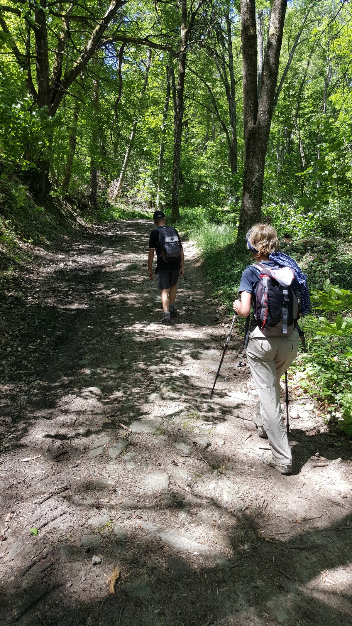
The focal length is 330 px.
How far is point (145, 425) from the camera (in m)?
3.404
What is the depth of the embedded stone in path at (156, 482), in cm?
270.1
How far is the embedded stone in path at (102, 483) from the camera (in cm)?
266.4
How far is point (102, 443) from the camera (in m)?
3.137
